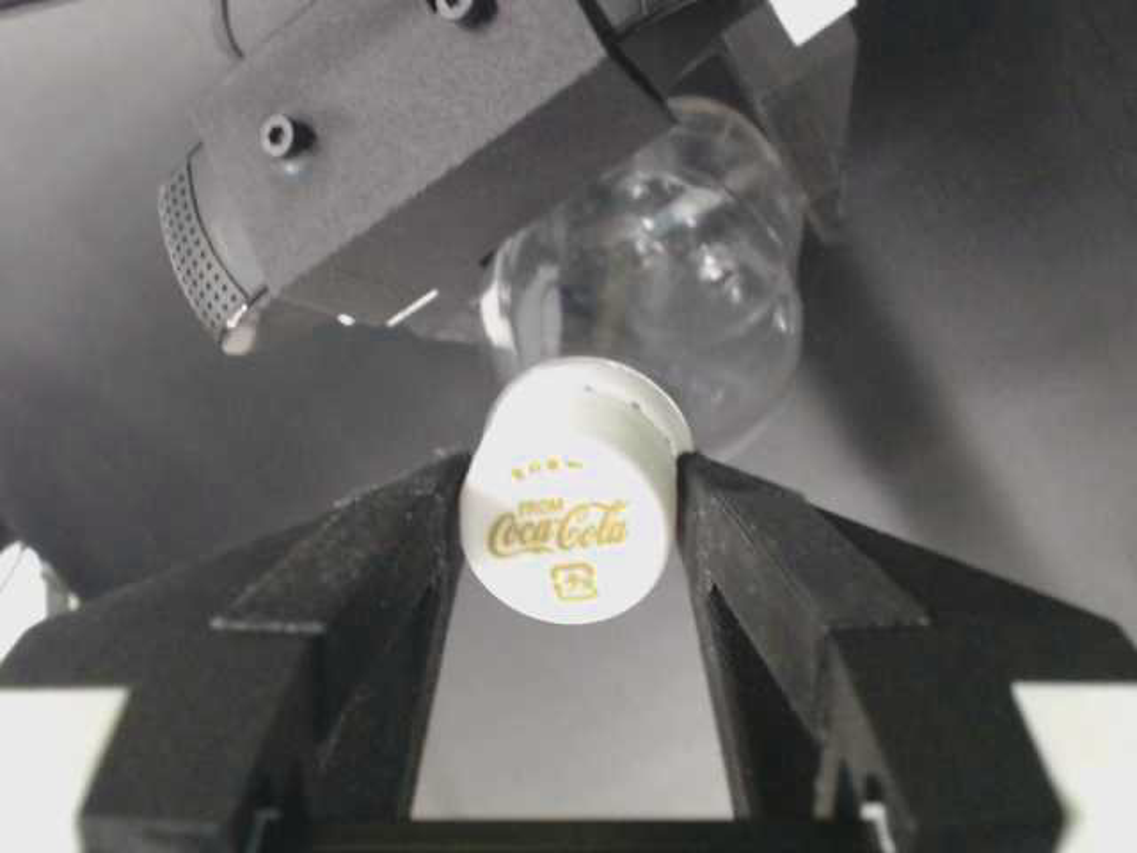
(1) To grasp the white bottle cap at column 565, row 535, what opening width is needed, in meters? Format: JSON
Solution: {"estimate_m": 0.031}
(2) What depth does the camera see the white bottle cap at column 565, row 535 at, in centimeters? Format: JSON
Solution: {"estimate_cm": 17.0}
